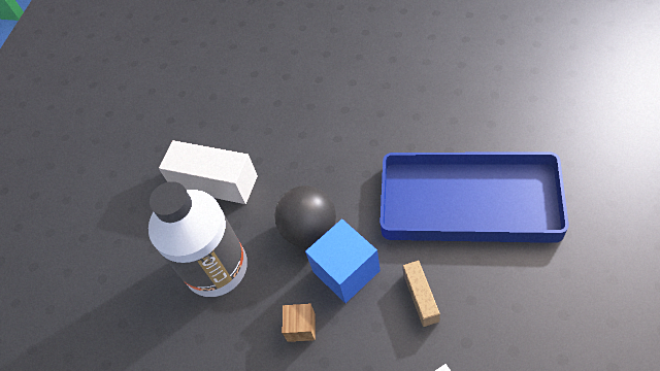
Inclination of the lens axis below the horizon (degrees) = 58°
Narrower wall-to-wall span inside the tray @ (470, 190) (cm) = 8.0 centimeters
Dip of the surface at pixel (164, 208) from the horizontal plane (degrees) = 1°
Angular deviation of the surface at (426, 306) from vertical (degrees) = 89°
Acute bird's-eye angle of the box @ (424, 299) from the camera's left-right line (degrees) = 74°
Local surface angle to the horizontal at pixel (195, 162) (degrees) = 0°
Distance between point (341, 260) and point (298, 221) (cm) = 5.3 centimeters
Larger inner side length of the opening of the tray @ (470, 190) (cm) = 16.0 centimeters
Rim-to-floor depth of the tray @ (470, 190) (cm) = 1.7 centimeters
